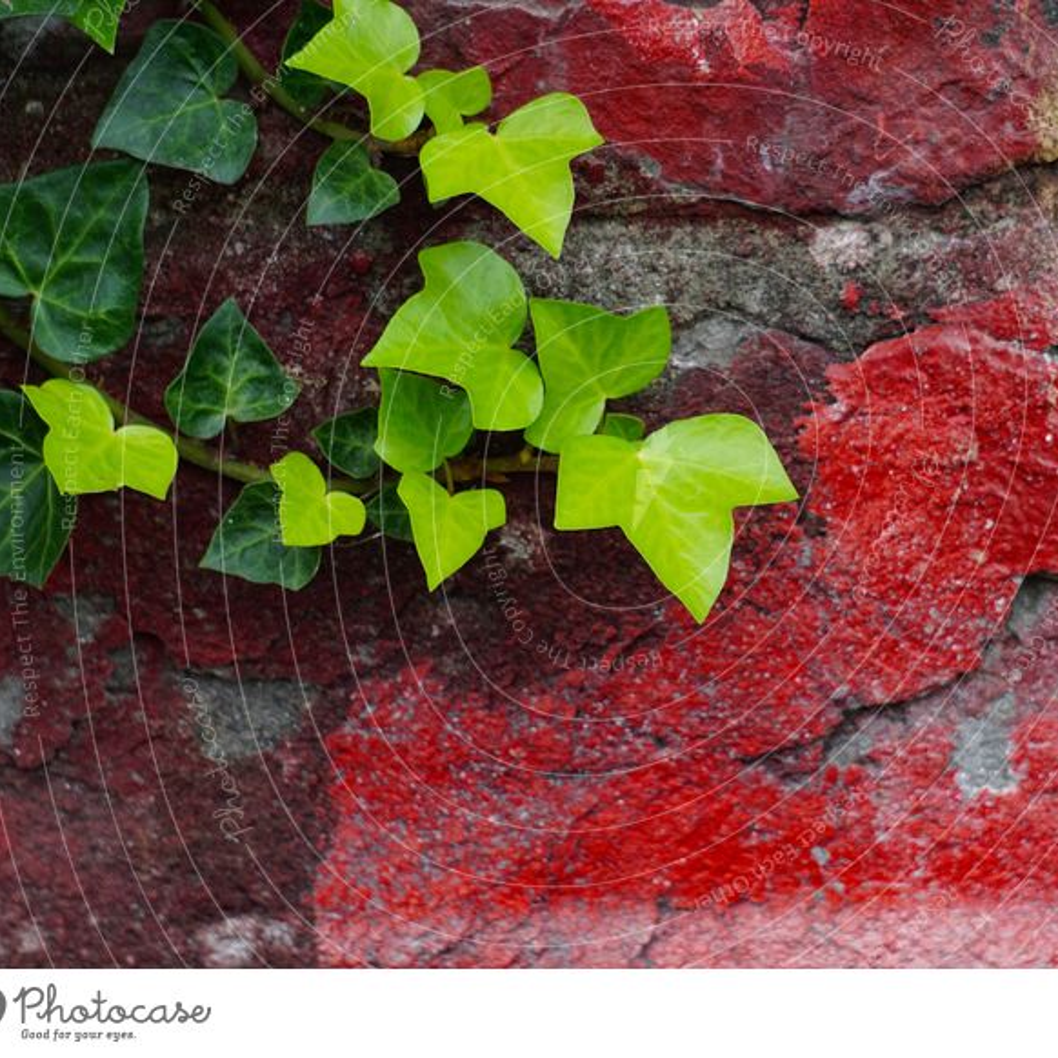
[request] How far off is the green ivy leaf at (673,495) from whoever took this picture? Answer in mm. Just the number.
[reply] 439
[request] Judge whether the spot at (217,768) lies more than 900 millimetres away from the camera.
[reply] no
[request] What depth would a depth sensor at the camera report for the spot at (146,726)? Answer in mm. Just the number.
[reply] 485
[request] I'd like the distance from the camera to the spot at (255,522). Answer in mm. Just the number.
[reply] 462
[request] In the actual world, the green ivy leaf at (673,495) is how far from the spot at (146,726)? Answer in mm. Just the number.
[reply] 152
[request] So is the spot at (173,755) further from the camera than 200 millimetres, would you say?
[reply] yes
